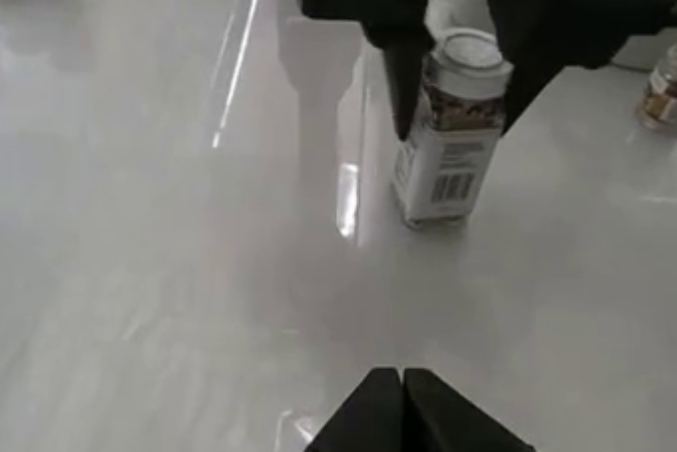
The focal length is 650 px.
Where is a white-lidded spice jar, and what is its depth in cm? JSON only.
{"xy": [458, 114], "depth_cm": 32.0}
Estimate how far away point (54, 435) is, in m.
0.286
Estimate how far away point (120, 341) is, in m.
0.319
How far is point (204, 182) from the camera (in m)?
0.393
